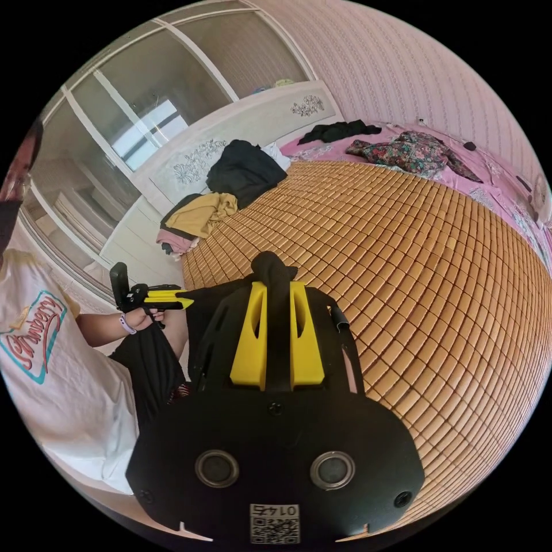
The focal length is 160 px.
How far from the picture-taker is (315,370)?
0.196ft

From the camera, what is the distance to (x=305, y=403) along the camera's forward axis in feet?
0.146

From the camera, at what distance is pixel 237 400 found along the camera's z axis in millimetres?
45

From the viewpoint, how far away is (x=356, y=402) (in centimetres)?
4.3

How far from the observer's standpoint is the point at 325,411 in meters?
0.042

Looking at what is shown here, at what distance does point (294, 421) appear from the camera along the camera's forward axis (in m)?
0.039

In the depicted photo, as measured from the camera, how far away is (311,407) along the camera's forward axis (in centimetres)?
4.3
